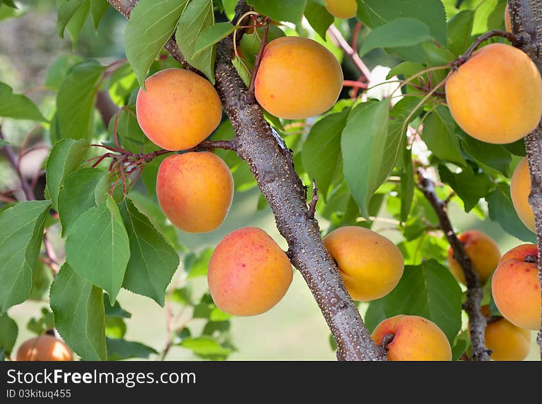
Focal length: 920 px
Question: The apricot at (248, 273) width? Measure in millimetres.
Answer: 50 mm

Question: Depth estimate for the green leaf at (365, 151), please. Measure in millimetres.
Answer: 478 mm

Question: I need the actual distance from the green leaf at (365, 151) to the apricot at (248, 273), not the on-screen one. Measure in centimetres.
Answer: 11.2 cm

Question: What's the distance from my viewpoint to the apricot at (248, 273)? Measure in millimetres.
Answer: 542 mm

